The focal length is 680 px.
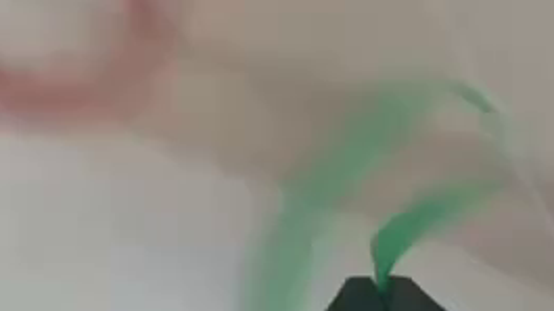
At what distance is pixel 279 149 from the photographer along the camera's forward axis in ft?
0.45

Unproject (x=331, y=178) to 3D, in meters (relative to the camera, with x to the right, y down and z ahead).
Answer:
(0.011, 0.005, 0.141)

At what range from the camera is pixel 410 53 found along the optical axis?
0.13 meters

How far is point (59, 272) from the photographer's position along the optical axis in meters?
0.15

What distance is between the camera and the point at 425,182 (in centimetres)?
14.2

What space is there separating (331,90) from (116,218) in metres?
0.05

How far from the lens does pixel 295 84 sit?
0.13 metres

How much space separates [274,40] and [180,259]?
0.171 ft

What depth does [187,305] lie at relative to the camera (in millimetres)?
153

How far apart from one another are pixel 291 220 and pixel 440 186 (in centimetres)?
3.2

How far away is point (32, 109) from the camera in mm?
134

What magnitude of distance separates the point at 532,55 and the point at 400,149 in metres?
0.03

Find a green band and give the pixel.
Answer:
(316, 184)

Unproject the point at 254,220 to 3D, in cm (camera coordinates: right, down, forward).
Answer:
(-0.5, 1.4, 14.5)

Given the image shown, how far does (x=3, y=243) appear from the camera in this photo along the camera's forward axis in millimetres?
145
